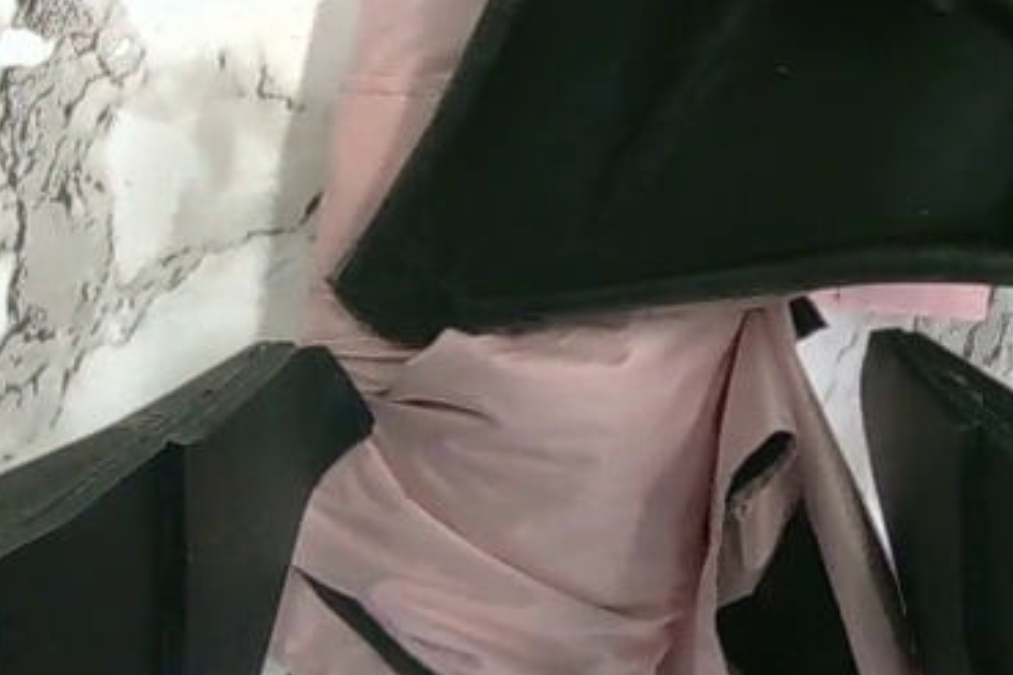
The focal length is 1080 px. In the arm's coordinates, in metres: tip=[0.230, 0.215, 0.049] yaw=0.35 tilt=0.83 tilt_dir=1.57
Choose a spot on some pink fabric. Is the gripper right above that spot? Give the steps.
Pink fabric: at (531, 522)
Where the gripper would land: (584, 362)
Offset right in the picture ~ -0.011 m
Offset up in the picture ~ -0.017 m
Picture right, in the arm's axes = (cos(yaw), sin(yaw)) = (cos(0.35), sin(0.35)) = (0.939, 0.343)
Picture up, in the arm's axes = (-sin(yaw), cos(yaw)) = (-0.343, 0.939)
Move = offset right * picture right + offset up * picture up = -0.011 * (0.939, 0.343) + (-0.017) * (-0.343, 0.939) = (-0.004, -0.020) m
Goal = tip + move = (0.230, 0.215) + (-0.004, -0.020) = (0.226, 0.195) m
Length of the move = sqrt((-0.004)**2 + (-0.020)**2) = 0.02040 m
Lined up (within 0.02 m)? 0.02040 >= 0.02, so no
